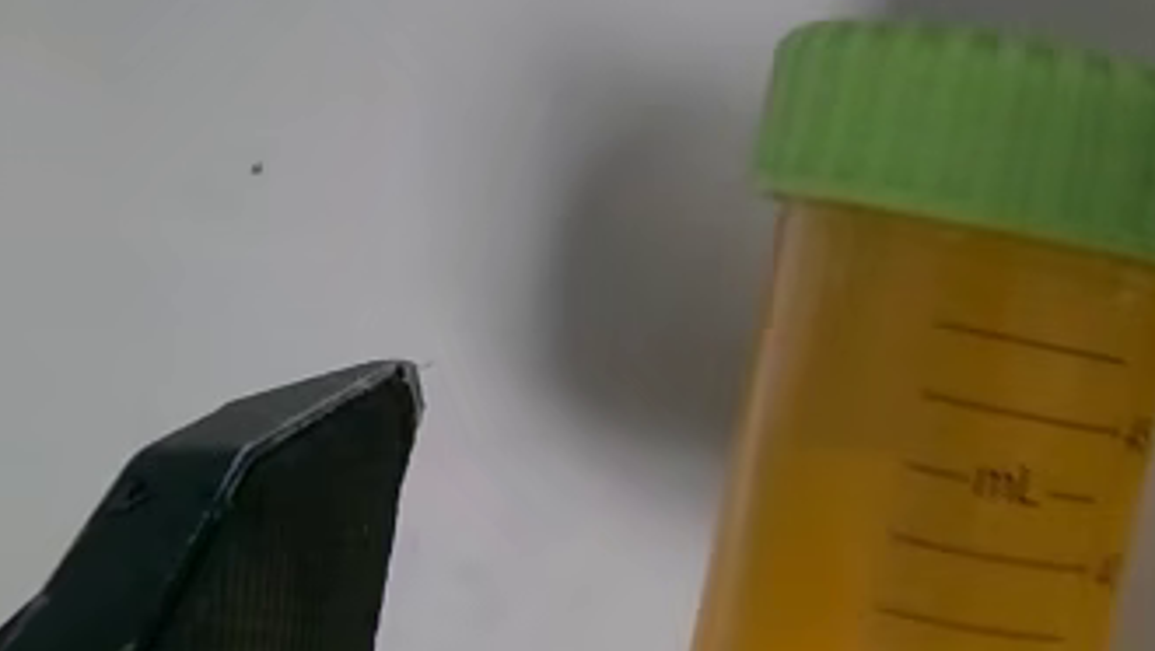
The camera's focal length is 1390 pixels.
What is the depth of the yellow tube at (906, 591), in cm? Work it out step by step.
True size ≈ 2.8 cm
Edges: (713, 559), (1110, 626)
Size in the image = √((1110 − 713)² + (626 − 559)²) = 403 px
Distance from the camera = focal length × true size ÷ size in the image = 1390 × 2.8 ÷ 403 = 9.7 cm
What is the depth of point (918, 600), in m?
0.091
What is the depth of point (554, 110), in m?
0.126
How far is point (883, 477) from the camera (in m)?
0.092
